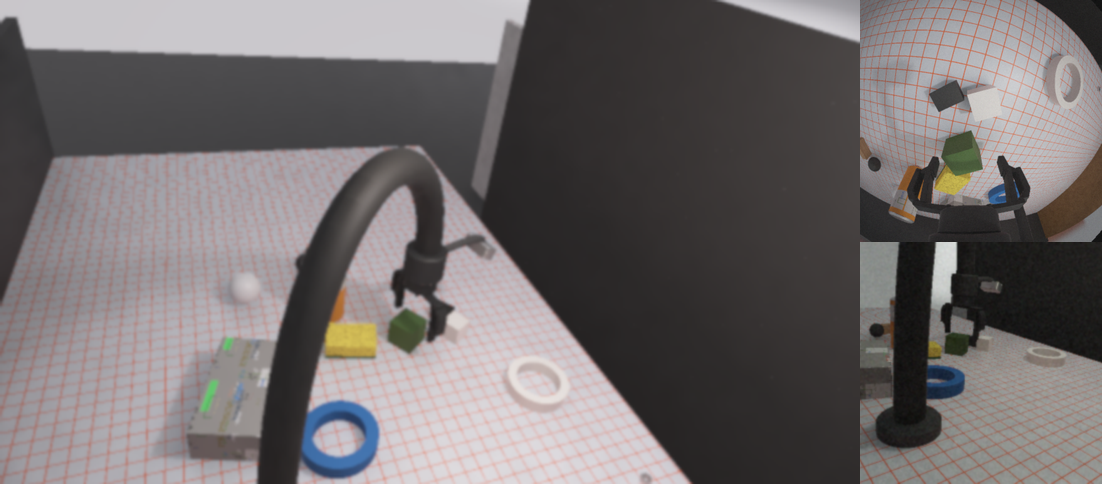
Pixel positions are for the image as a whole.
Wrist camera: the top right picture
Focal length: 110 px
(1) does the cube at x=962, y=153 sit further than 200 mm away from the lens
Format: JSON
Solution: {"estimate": false}
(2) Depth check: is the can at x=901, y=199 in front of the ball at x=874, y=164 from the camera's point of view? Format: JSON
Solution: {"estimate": true}
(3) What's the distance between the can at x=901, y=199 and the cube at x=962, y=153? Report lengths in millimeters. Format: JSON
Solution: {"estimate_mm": 151}
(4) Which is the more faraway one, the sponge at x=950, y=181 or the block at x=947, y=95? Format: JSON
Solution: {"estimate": "sponge"}
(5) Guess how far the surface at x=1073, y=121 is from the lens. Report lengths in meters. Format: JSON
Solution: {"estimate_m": 0.21}
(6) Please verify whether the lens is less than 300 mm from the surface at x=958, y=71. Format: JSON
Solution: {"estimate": true}
